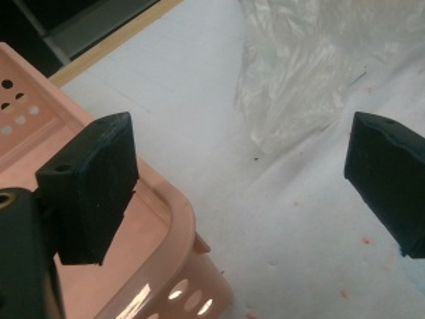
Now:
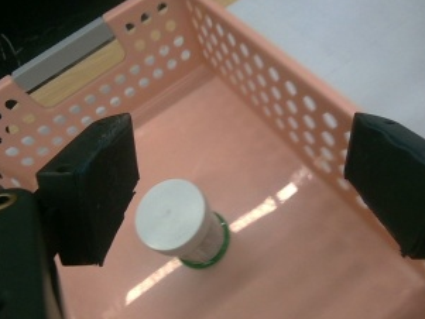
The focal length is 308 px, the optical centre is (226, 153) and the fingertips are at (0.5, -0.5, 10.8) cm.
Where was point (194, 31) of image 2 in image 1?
[34, 87]
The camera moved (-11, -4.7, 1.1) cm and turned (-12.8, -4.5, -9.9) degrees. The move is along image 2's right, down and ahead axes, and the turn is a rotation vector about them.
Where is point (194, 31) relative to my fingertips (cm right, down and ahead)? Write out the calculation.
Same point in image 1: (34, 87)
Lens distortion: small
Without the rotation = (34, 87) rotated by (12.8, 4.5, 9.9) degrees = (72, -17)
Shift in x = 72 - 194 = -122 px
Pixels from centre = 72 - 226 = -154 px
Depth = (focal length * move right - pixels from centre * move ahead) / shift = (308 * (-11) - (-154) * 1.1) / (-122) = (-3388 - (-169.4)) / (-122) = -3218.6 / (-122) = 26.4 cm
Right of the camera = (x - centre x) * depth / focal length = (194 - 226) * 26.4 / 308 = -2.7 cm
Down from the camera = (y - centre y) * depth / focal length = (31 - 153) * 26.4 / 308 = -10.5 cm
From the fingertips = (right, down, depth) - fingertips = (-2.7, -10.5, 26.4) - (0.5, -0.5, 10.8) = (-3.2, -10.0, 15.6) cm
Would the fingertips close on that exact spot? no
